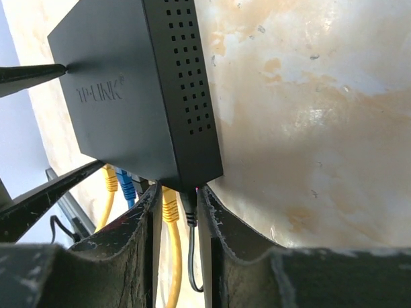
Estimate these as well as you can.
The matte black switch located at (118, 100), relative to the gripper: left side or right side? From what I can see, left.
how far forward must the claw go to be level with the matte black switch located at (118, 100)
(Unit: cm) The matte black switch located at (118, 100) is 3.9 centimeters ahead.
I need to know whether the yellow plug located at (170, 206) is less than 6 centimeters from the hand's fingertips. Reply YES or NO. YES
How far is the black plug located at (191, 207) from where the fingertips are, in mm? Approximately 13 millimeters.
